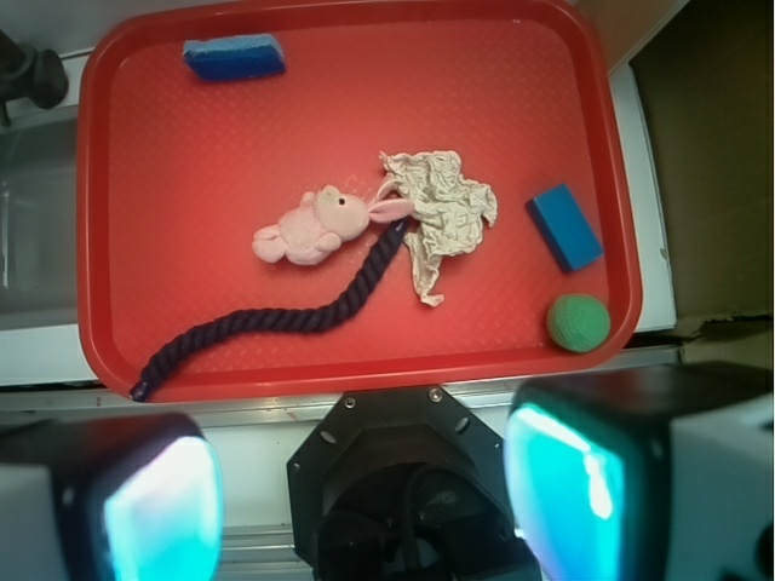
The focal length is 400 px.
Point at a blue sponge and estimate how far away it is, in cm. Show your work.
Location: (235, 57)
Opposite edges: (187, 63), (281, 53)
Apparent size = √((281 - 187)² + (63 - 53)²) = 95 px
Physical size ≈ 6.9 cm
Distance = focal length · physical size / apparent size = 400 · 6.9 / 95 = 29.1 cm
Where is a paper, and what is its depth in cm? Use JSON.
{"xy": [453, 202], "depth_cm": 27.5}
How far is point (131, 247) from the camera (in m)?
0.294
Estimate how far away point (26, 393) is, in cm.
28.8
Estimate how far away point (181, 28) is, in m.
0.299
